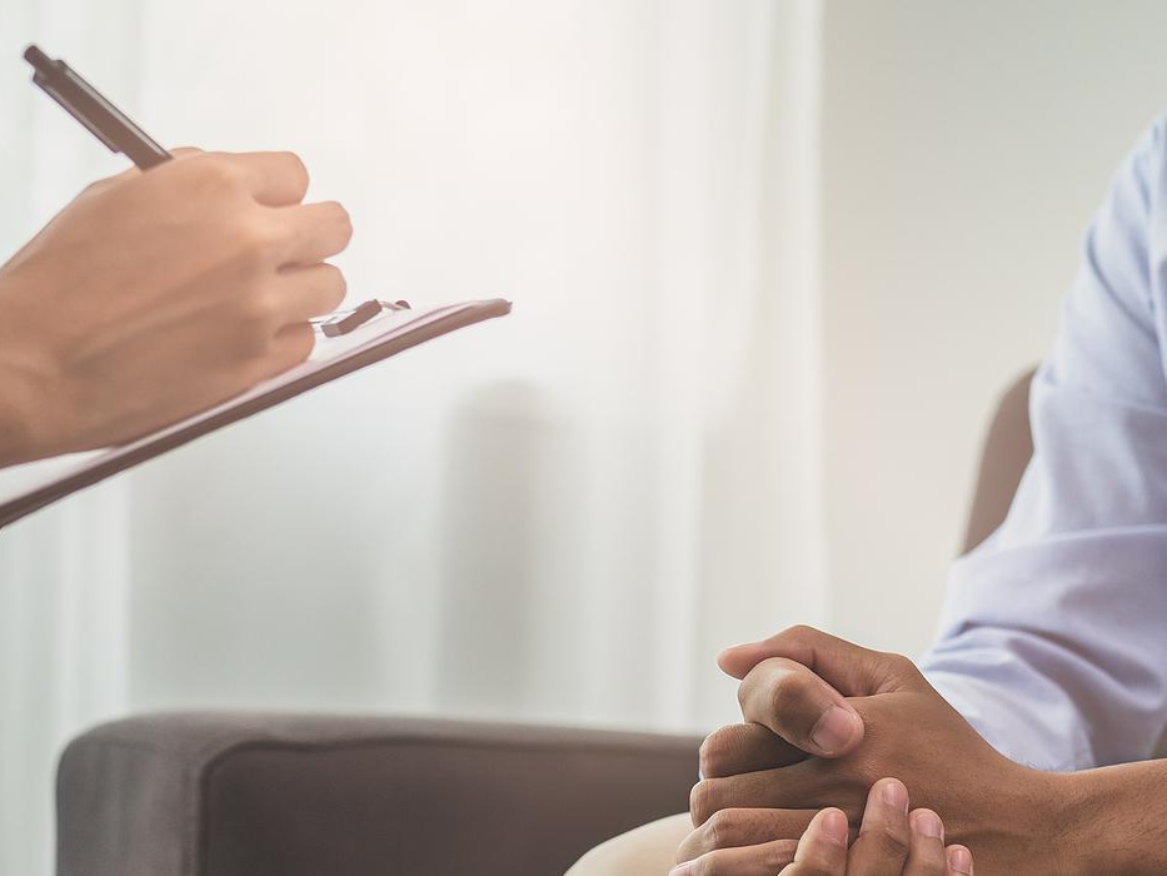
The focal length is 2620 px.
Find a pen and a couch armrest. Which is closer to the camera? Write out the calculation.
Pen: at (95, 110), depth ≈ 103.9 cm
Couch armrest: at (345, 827), depth ≈ 143.7 cm
Depths: 103.9 < 143.7
Answer: pen
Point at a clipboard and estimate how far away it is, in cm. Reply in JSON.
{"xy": [93, 467], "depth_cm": 98.0}
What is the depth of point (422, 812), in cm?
147.9
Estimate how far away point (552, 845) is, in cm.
155.5
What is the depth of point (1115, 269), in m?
1.657
